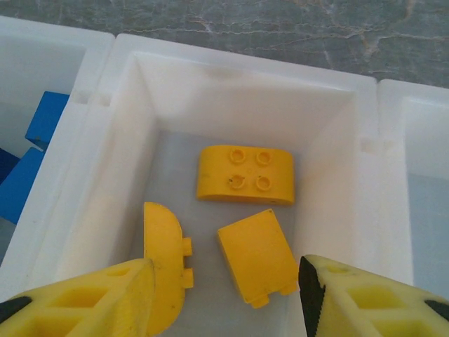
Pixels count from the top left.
(1) quick one: does the yellow lego seen at <234, 173> move right or left to get to the blue lego seen at <52, 104>?
Solution: left
(2) is the blue lego seen at <52, 104> down or up from the yellow lego seen at <234, 173> in the photo? one word answer
Solution: up
